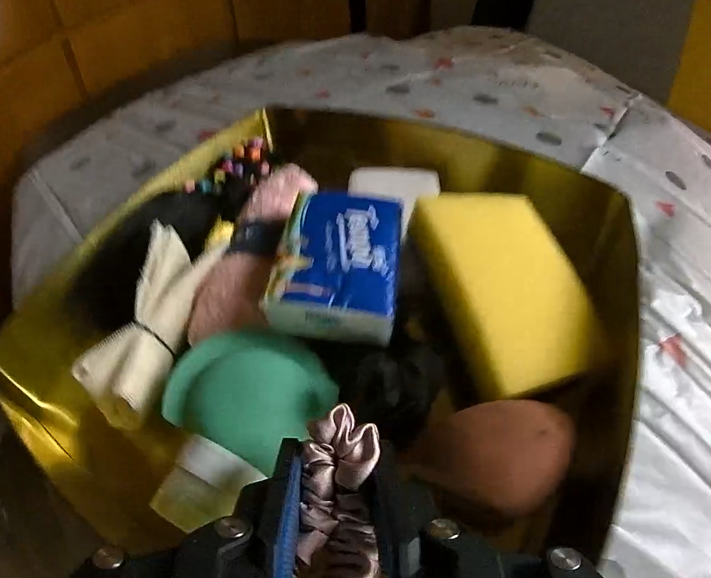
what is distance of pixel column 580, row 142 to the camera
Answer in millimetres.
around 347 millimetres

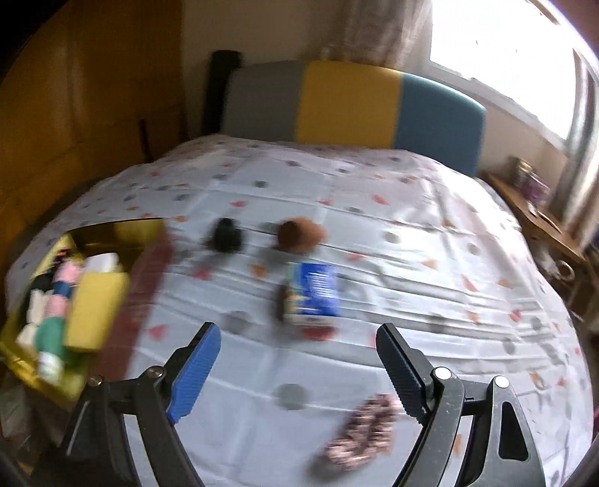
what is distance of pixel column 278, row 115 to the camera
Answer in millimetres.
around 800 millimetres

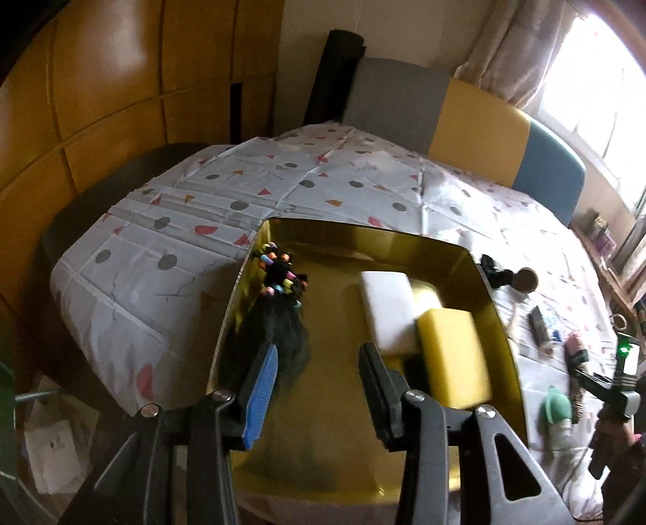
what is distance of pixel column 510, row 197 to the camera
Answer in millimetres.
around 636 millimetres

